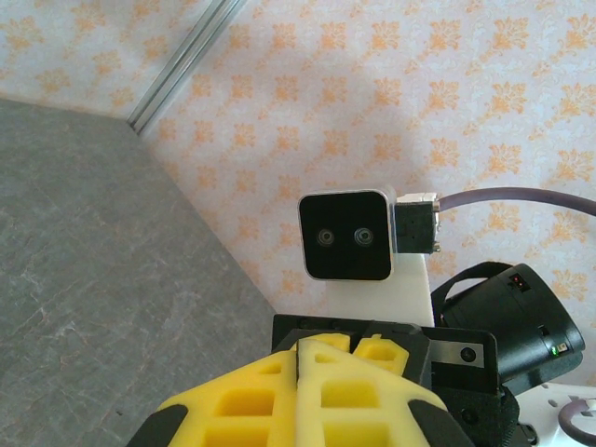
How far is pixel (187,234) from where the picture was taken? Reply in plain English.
The depth is 25.6 inches.

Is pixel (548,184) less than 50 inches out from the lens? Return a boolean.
true

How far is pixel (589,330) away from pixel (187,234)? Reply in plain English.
They're about 26.6 inches apart.

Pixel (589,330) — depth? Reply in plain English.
22.5 inches, roughly.

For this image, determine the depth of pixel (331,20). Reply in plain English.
Roughly 25.5 inches from the viewpoint.

